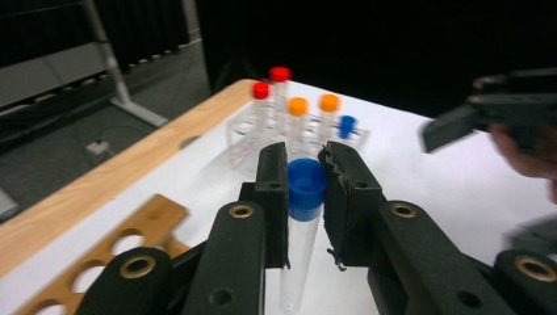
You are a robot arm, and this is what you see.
Along the camera's viewing axis, point column 473, row 100 is 20.8 cm out.
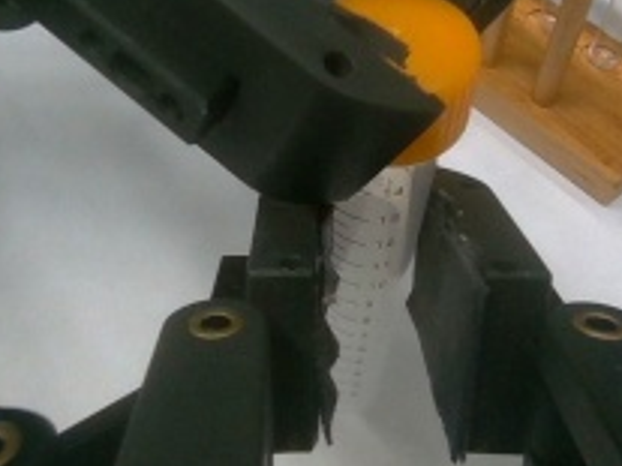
Along the camera's viewing axis, point column 389, row 413 is 20.3 cm out.
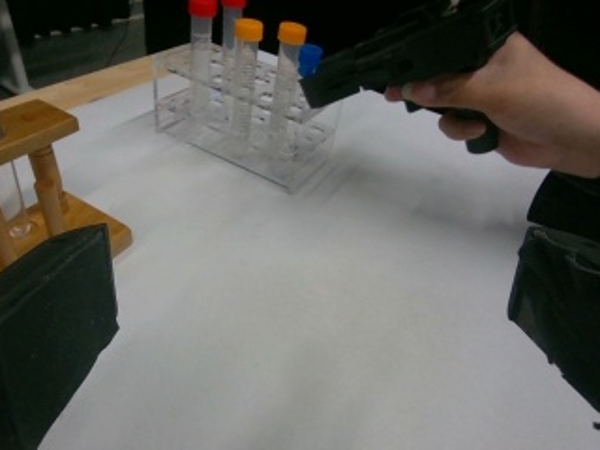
Along the camera's viewing axis, point column 207, row 96 is 35.3 cm out.
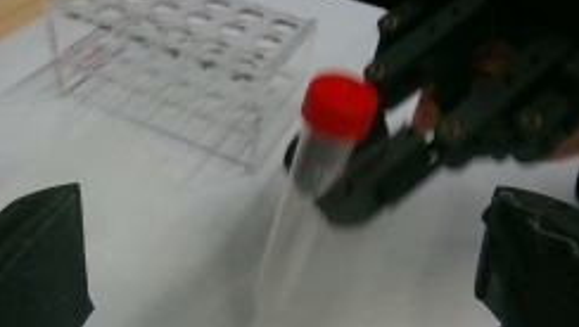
Along the camera's viewing axis, point column 105, row 278 is 25.3 cm out.
